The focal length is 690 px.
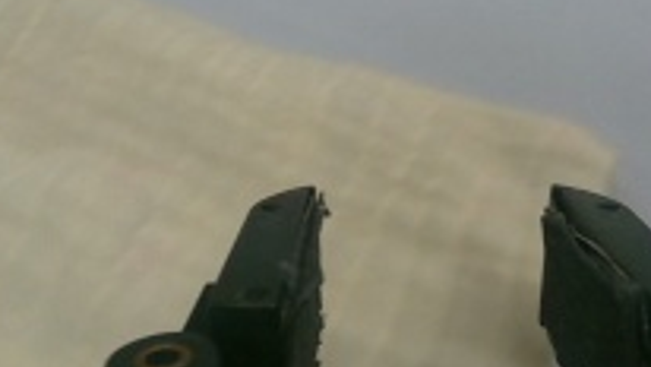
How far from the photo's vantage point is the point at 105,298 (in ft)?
0.49

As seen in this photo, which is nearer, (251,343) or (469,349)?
(251,343)

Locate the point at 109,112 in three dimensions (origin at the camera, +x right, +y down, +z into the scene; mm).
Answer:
(-55, -18, 180)

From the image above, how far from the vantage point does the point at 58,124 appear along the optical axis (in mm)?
180

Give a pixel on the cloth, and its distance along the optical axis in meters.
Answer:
(23, 172), 0.174 meters

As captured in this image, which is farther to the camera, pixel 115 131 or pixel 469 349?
pixel 115 131

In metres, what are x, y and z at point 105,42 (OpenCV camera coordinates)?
(-0.060, -0.038, 0.194)

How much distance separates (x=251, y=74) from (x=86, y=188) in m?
0.05

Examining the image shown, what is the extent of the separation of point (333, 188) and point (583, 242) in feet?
0.26

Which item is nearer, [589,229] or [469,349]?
[589,229]

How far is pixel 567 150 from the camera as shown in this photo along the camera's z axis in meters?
0.15

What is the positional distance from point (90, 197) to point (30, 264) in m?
0.02

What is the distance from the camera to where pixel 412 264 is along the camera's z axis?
143mm

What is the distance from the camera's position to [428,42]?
0.574ft

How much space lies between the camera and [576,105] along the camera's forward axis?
15.7 centimetres

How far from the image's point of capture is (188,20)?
193mm

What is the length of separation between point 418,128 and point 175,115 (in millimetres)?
61

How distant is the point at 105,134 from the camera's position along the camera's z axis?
176 mm
